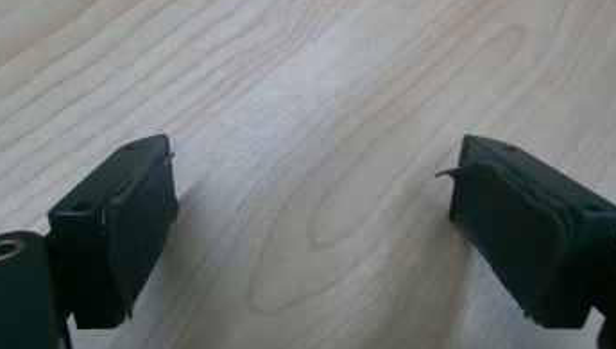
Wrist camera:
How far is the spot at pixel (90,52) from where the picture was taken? 4.9 in
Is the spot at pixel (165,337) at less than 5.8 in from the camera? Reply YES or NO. YES
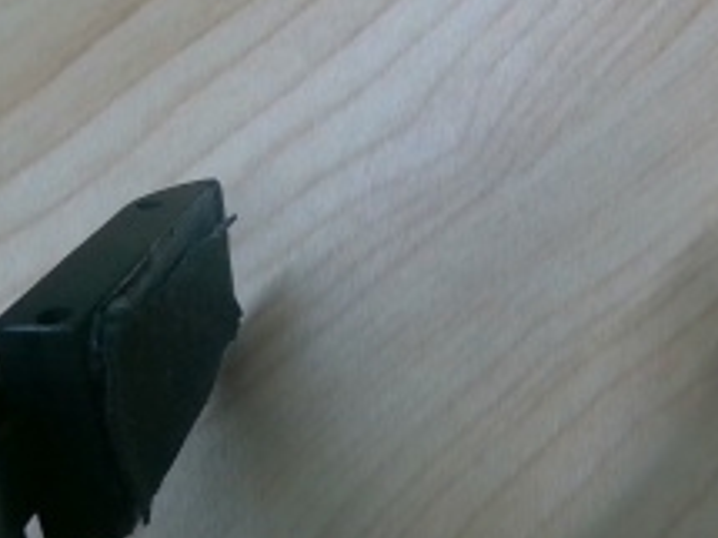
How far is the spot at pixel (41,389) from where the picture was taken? 2.6 in
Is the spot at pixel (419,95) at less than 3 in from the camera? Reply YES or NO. NO
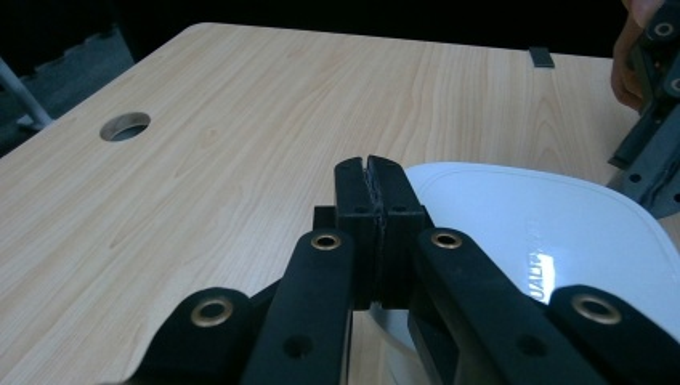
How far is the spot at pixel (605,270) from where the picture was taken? 3.9 in
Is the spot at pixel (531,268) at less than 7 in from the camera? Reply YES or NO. YES
